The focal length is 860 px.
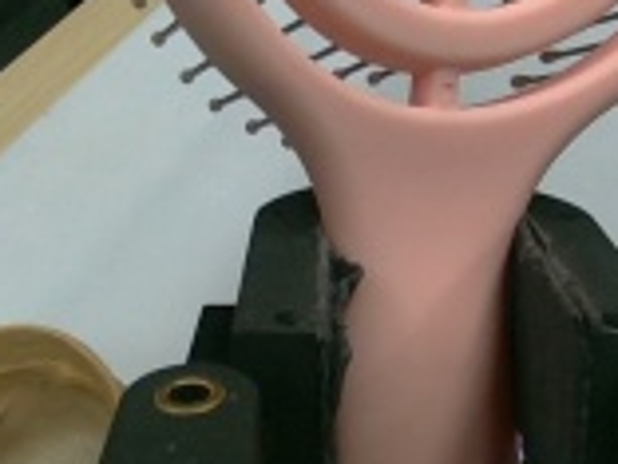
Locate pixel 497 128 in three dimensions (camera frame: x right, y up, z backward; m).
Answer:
(0.018, 0.010, -0.081)

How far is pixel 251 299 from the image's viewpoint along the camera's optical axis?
0.256ft

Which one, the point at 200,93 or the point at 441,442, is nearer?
the point at 441,442

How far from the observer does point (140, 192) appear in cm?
41.4

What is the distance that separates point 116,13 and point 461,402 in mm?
537

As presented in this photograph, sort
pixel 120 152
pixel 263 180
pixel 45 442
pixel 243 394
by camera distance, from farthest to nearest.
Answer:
1. pixel 120 152
2. pixel 263 180
3. pixel 45 442
4. pixel 243 394

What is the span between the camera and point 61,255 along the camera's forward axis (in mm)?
393

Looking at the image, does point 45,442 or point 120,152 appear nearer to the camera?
point 45,442

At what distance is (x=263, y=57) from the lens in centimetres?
7.8

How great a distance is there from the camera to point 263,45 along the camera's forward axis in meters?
0.08

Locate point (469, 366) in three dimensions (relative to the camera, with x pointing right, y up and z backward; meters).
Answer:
(0.016, -0.013, -0.085)

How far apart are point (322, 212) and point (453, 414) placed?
2.4 cm

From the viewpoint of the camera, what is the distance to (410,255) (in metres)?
0.08

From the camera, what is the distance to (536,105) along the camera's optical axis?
82 millimetres

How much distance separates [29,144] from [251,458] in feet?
1.42

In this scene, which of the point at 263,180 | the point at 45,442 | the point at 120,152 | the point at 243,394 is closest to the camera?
the point at 243,394

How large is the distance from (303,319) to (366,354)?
0.045ft

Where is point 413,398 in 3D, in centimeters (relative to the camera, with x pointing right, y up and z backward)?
(1.0, -1.6, -8.5)

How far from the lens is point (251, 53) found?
0.08 metres

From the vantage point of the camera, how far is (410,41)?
7.8 cm

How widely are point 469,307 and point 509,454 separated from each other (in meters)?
0.02

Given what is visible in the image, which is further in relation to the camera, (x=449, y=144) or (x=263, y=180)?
(x=263, y=180)
